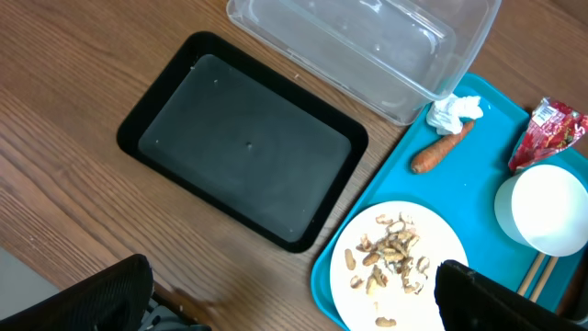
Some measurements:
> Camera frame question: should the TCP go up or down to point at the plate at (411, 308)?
Down
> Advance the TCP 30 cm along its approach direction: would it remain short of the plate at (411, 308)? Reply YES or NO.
NO
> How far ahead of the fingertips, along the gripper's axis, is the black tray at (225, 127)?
31.0 cm
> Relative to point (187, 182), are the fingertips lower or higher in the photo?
Lower
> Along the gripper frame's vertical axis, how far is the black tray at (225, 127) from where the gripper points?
Down by 5.7 cm
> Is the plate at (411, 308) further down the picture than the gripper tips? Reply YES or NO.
YES
